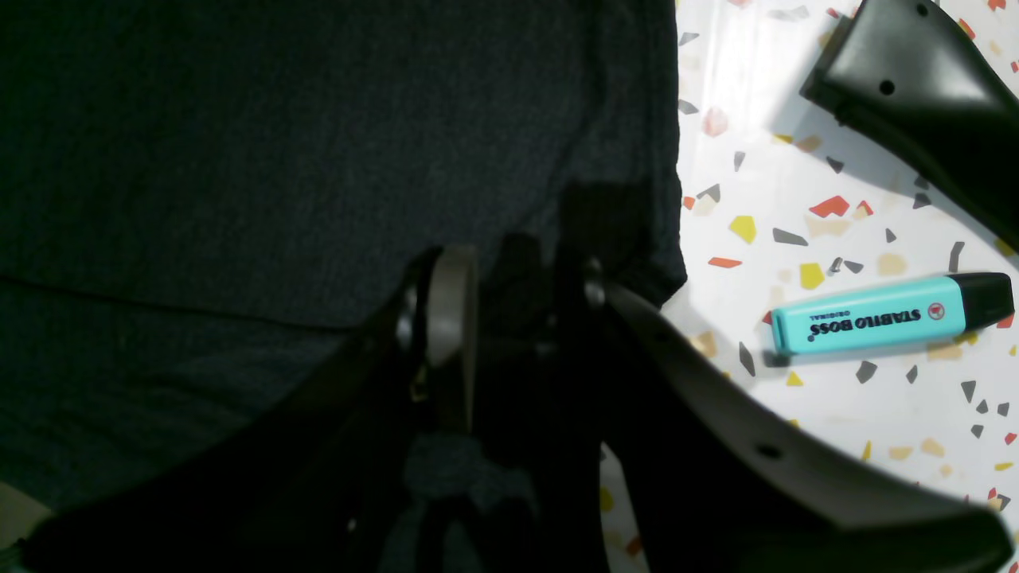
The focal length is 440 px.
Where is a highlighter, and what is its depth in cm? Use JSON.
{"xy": [935, 307], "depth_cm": 17.8}
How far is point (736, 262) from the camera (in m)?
0.194
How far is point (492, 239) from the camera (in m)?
0.191
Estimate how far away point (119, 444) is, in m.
0.185
